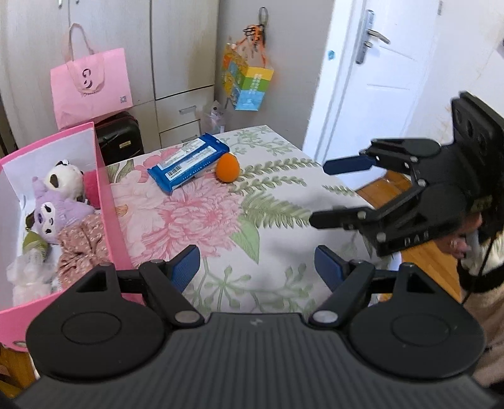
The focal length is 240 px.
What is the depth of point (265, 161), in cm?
45.1
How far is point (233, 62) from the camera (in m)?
0.83
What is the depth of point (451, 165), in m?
0.16
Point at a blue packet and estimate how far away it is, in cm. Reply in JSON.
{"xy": [189, 165], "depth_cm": 36.2}
